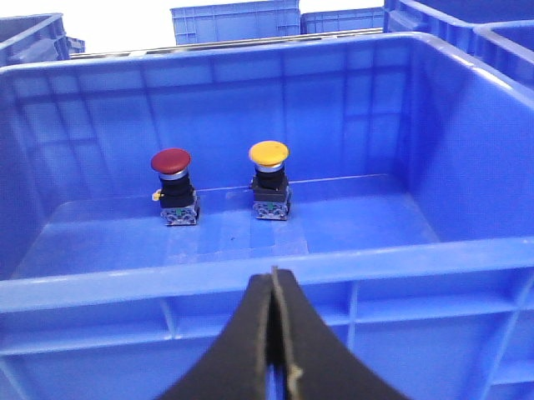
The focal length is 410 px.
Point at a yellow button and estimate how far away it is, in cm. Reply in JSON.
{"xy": [268, 153], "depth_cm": 38.4}
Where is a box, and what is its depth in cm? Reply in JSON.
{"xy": [364, 18], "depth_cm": 139.8}
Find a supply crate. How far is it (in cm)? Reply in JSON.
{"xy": [32, 37], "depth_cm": 54.4}
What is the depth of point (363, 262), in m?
0.14
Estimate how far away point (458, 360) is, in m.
0.18
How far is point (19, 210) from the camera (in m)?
0.40
